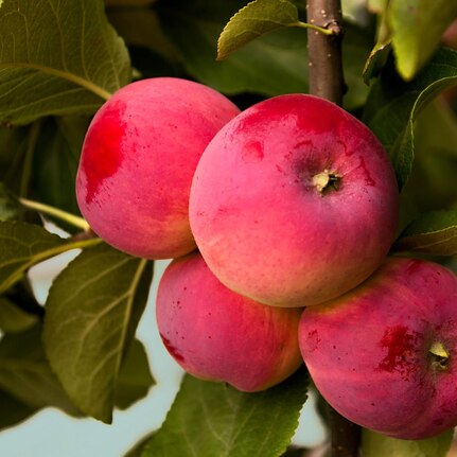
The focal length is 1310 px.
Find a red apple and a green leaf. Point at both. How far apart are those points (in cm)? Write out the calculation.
Red apple: at (294, 203), depth: about 43.8 cm
Green leaf: at (94, 324), depth: about 54.0 cm
Difference across the image: about 9.8 cm
Depth difference = 54.0 - 43.8 = 10.2 cm
Total distance = sqrt(difference across the image^2 + depth difference^2) = sqrt(9.8^2 + 10.2^2) = 14.1 cm
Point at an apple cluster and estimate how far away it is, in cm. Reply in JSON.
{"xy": [283, 252], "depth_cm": 43.9}
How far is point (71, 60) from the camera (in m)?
0.504
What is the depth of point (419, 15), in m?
0.400
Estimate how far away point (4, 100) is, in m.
0.494
